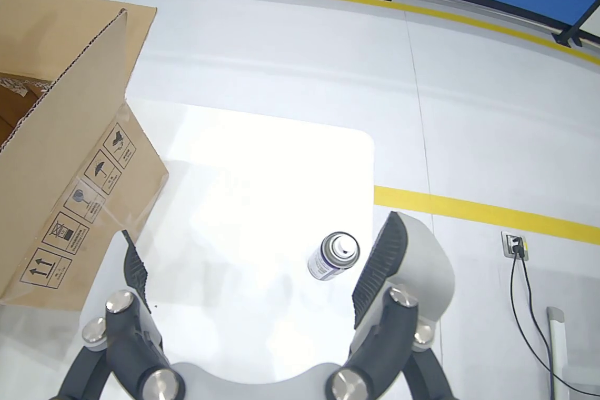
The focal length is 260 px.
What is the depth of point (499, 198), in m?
1.05
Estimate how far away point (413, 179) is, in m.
1.10
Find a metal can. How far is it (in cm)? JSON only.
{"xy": [337, 253], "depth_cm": 27.9}
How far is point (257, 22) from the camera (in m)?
1.70
